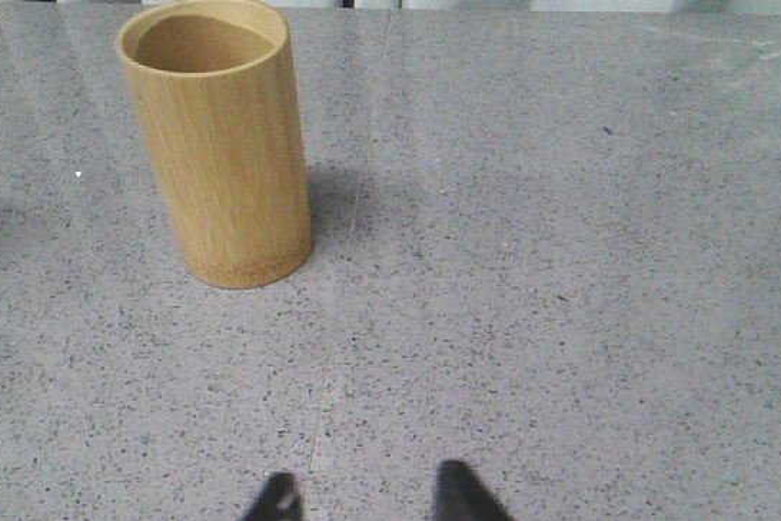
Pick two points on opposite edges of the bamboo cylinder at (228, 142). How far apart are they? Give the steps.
True size ≈ 7.4 cm
Opposite edges: (149, 152), (301, 133)
Size in the image = √((301 - 149)² + (152 - 133)²) = 153 px
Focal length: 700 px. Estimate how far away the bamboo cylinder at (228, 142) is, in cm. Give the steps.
Distance from the camera = focal length × true size / size in the image = 700 × 7.4 / 153 = 33.9 cm
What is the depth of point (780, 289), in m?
0.388
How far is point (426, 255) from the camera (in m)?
0.413
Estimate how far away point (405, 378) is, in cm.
35.2
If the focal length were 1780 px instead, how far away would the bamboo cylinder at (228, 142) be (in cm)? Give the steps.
Distance from the camera = focal length × true size / size in the image = 1780 × 7.4 / 153 = 86.1 cm
